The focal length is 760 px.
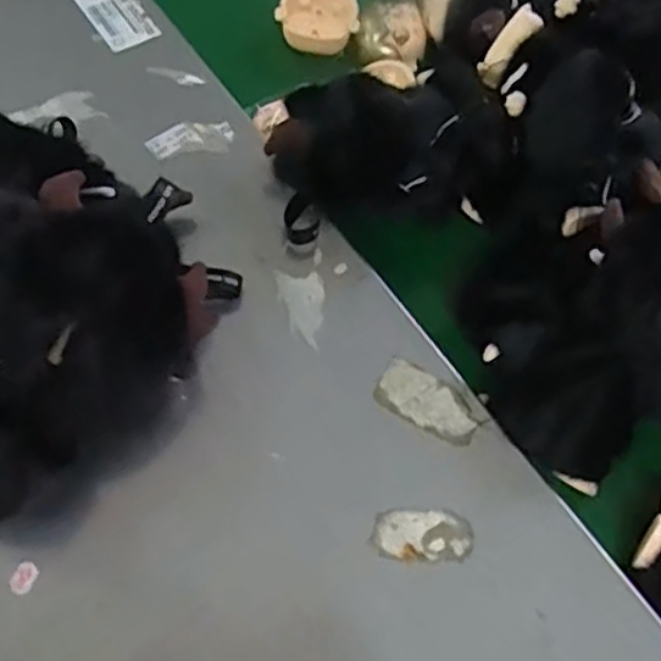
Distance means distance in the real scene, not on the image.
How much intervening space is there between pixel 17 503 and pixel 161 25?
29.7 centimetres

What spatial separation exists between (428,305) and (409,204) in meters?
0.069

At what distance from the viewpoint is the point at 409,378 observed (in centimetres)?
35.8

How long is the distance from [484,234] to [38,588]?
28.3 centimetres

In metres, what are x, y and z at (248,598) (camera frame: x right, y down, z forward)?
(-0.033, 0.108, 0.306)

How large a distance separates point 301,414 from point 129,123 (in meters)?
0.193

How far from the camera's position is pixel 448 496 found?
0.333 meters

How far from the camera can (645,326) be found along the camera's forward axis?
1.061 ft

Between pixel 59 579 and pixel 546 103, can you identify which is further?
pixel 546 103

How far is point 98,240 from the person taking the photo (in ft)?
0.965

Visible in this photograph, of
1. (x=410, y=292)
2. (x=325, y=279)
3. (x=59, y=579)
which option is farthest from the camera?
(x=410, y=292)

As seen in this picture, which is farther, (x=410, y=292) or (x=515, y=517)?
(x=410, y=292)

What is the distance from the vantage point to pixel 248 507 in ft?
1.058

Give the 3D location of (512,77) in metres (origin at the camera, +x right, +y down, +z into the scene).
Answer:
(0.098, -0.136, 0.413)

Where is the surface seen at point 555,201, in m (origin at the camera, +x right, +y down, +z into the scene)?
(0.115, -0.066, 0.394)

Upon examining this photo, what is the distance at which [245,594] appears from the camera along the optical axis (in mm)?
307

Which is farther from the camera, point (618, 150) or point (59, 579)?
point (618, 150)

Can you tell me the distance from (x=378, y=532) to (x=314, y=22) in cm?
32.2

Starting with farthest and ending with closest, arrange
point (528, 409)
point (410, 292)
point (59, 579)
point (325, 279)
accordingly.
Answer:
point (410, 292)
point (325, 279)
point (528, 409)
point (59, 579)

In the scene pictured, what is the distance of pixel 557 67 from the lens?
38.1cm

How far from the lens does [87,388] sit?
0.956 ft

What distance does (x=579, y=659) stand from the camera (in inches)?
12.04

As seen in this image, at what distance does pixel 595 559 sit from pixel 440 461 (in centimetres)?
7.4
